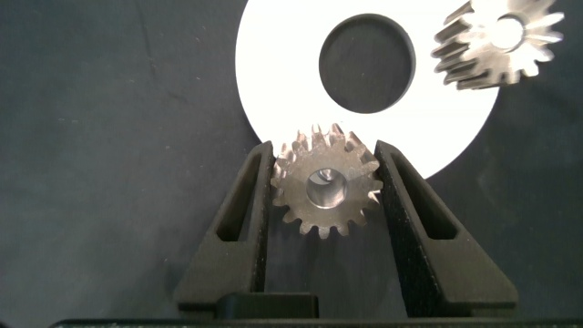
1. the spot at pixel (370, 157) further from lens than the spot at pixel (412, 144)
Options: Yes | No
No
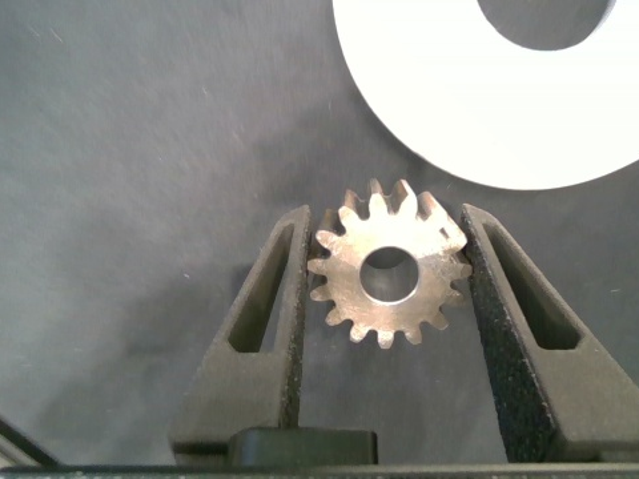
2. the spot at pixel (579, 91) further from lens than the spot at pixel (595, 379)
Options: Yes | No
Yes
